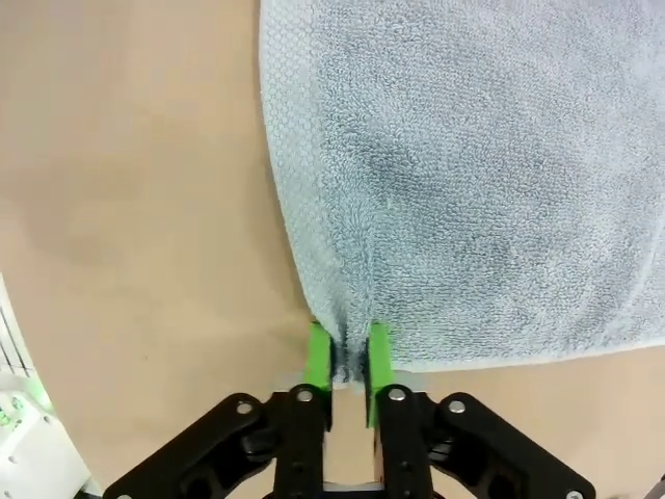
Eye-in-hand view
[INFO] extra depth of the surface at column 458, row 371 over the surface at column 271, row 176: 37 mm
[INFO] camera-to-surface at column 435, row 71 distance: 117 mm
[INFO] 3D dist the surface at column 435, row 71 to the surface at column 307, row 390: 113 mm
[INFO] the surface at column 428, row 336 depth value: 157 mm
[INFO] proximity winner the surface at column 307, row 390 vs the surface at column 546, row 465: The surface at column 546, row 465
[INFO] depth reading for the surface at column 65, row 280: 141 mm
